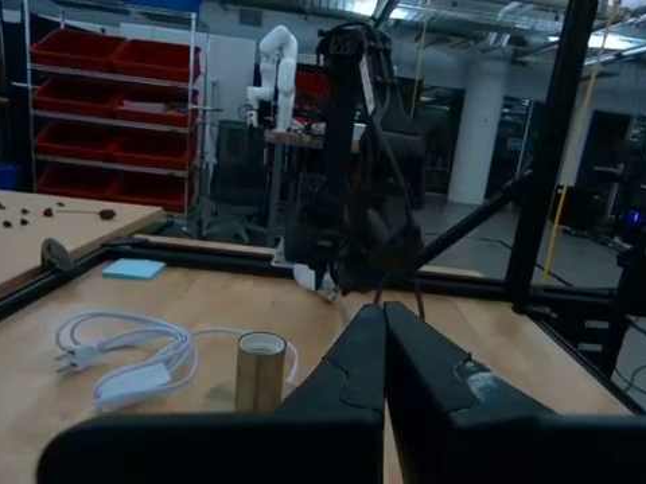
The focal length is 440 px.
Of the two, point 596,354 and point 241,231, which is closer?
point 596,354

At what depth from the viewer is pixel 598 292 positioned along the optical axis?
808 millimetres

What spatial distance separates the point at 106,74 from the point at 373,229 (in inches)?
126.14

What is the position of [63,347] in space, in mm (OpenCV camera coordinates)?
(-260, 106, 445)

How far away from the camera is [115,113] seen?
10.568 ft

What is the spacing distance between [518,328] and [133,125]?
3257 mm

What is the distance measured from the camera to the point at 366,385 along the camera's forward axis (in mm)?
65

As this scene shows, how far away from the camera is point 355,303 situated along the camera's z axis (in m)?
0.69

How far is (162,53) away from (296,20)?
229.5 cm

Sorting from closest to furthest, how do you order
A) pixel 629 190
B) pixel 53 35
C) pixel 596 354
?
1. pixel 596 354
2. pixel 53 35
3. pixel 629 190

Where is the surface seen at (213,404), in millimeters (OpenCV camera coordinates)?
(-101, 151, 407)

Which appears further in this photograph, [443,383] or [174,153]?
[174,153]

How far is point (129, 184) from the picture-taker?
11.554 ft

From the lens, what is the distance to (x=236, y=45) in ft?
12.62

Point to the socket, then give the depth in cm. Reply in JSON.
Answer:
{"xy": [261, 373], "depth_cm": 37.6}

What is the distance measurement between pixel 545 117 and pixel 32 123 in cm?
366.0

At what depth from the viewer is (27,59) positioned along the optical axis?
3.00 meters

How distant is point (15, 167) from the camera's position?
3117mm
